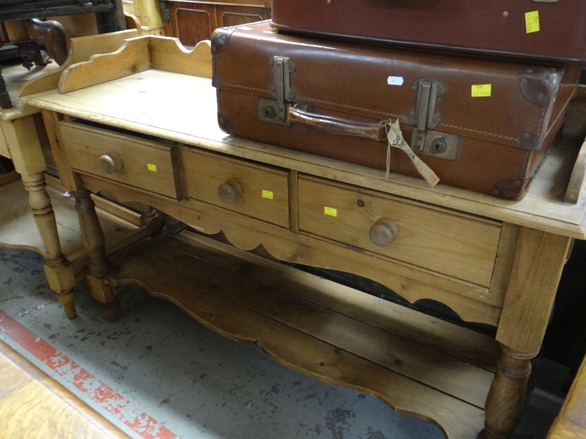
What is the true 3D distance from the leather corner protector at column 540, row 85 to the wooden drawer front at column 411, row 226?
0.34 m

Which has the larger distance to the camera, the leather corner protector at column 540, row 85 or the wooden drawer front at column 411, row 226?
the wooden drawer front

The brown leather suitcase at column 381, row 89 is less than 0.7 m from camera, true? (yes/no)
no

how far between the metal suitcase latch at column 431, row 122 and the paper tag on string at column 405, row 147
0.06 m

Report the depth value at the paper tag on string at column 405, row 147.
1.29 m

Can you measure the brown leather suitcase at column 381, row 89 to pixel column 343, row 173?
0.17 m

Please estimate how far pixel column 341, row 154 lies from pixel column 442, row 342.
0.62 m

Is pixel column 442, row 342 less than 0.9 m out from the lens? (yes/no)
no

